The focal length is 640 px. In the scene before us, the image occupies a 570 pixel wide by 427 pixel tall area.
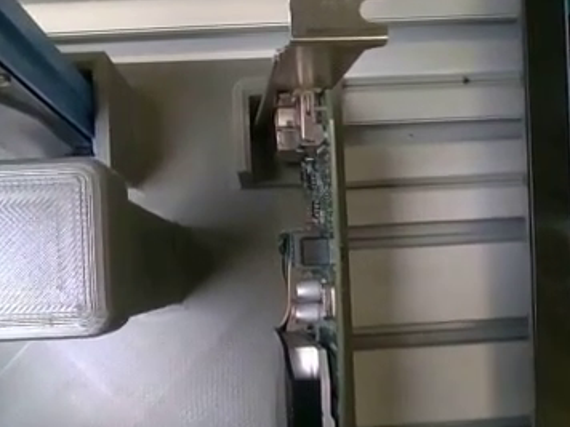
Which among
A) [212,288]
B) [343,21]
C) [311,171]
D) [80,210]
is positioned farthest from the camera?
[212,288]

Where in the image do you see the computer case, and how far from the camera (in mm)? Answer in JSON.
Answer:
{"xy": [551, 215], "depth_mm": 226}

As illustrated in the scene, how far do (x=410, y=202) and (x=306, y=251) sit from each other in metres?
0.088

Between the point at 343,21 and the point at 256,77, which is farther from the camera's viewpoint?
the point at 256,77

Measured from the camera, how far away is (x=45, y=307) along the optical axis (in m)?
0.098

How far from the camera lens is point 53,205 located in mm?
99

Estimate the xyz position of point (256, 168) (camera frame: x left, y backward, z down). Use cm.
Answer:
(1.0, -23.3, -1.6)

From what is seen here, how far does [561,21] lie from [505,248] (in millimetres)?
83

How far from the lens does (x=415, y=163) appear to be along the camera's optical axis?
24.6 cm

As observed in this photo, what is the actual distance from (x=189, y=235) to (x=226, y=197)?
2.0 cm

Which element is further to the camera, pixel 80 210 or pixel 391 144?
pixel 391 144

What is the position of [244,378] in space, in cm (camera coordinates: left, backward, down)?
(1.5, -23.2, 6.2)

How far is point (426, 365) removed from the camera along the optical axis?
23.9 cm

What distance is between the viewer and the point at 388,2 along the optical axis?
252 millimetres

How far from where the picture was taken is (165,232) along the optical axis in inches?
8.31

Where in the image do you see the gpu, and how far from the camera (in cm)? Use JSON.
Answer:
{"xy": [311, 376], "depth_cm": 16.1}

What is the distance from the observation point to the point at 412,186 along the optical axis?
245mm

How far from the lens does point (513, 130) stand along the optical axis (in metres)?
0.247

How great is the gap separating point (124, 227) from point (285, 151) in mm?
85
